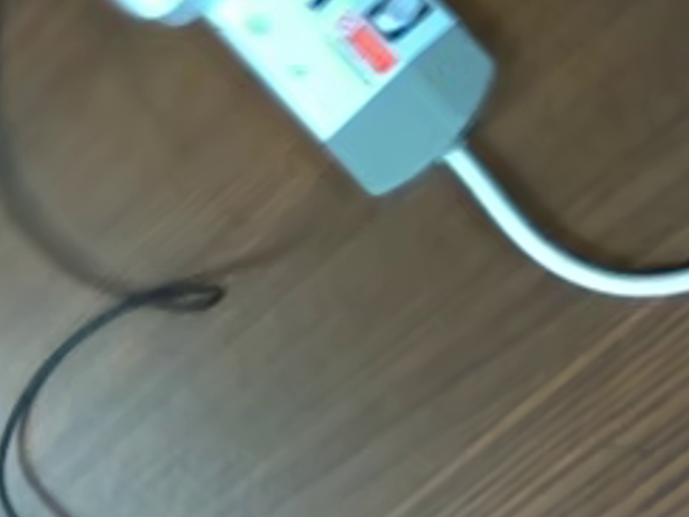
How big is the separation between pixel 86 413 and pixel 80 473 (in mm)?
28

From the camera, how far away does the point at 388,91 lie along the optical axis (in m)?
0.34

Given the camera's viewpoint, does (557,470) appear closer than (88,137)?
Yes

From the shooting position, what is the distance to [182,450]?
0.40 meters

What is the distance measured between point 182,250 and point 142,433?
8.4cm

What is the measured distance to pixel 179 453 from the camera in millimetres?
398

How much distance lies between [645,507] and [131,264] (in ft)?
0.75

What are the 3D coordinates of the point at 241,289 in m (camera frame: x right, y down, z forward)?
(-0.044, 0.013, 0.386)

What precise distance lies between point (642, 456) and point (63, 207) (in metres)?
0.26

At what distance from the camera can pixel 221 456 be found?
15.53 inches

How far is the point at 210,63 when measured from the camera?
37.9cm

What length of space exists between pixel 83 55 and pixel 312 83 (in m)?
0.11

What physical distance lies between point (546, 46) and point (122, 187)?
0.603ft

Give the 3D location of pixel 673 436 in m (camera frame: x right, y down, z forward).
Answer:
(0.122, 0.066, 0.357)

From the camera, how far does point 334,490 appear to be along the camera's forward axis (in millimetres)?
385

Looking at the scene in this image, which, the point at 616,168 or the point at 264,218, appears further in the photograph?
the point at 264,218

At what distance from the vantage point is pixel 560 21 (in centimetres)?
35.0

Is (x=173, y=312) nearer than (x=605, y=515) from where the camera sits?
No

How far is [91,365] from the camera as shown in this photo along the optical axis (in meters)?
0.40

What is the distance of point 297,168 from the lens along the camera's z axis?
1.231 ft

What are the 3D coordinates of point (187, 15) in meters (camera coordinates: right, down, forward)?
(-0.060, -0.093, 0.344)
